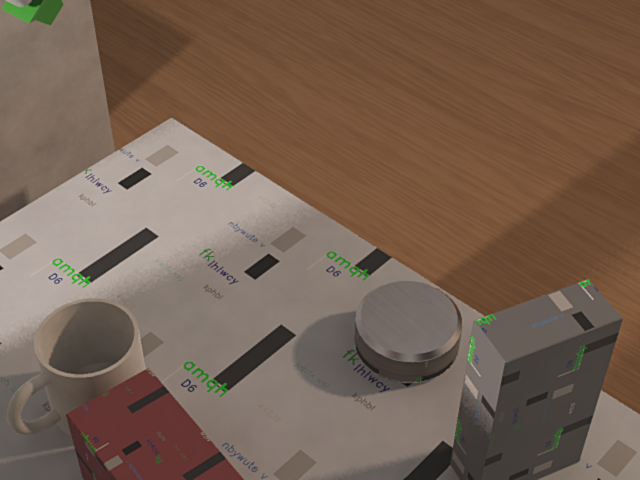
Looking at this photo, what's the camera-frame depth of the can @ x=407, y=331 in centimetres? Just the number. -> 85
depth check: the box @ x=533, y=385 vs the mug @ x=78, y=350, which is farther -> mug
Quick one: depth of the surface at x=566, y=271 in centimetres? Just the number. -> 209
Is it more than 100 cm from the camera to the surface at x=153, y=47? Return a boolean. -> true
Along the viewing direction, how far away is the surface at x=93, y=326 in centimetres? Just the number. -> 83
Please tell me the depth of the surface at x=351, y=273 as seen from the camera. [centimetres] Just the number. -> 94
